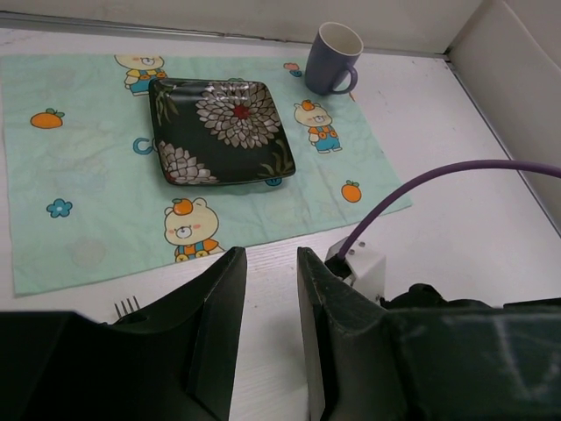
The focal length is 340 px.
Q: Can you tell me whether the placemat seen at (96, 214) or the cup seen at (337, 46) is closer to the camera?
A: the placemat
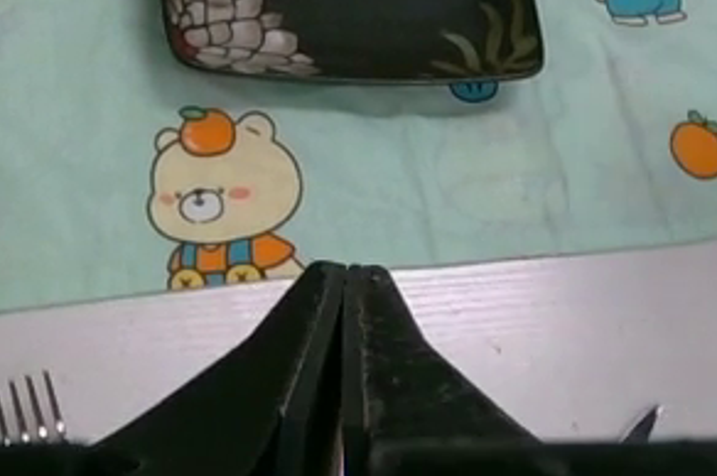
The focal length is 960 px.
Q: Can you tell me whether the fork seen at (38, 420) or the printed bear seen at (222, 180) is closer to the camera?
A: the fork
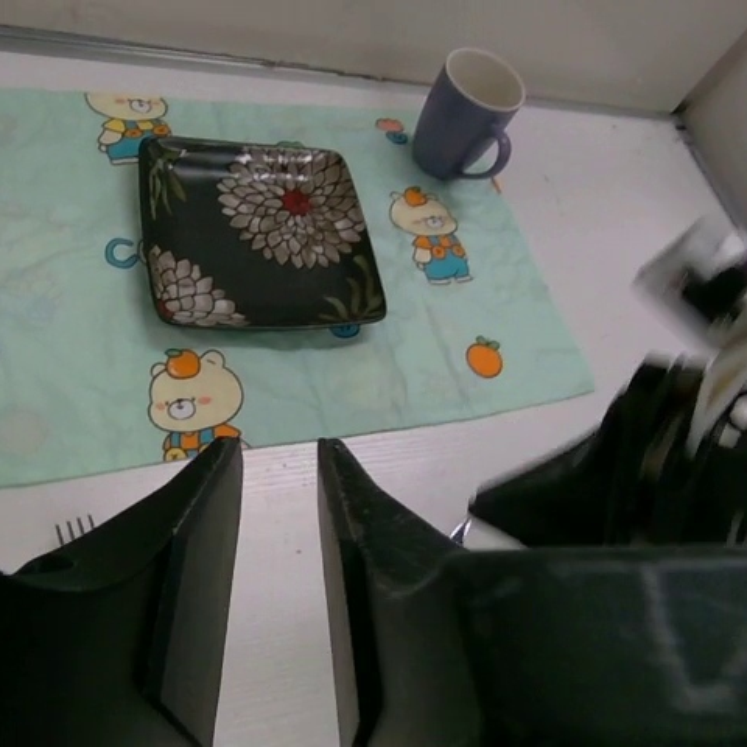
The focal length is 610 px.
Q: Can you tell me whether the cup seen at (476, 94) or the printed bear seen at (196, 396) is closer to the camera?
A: the printed bear
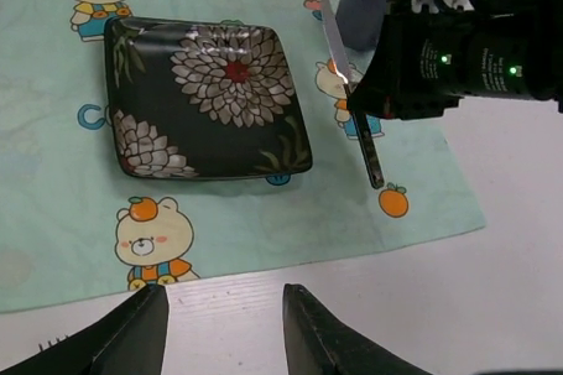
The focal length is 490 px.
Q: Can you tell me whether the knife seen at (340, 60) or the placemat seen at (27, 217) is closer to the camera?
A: the placemat
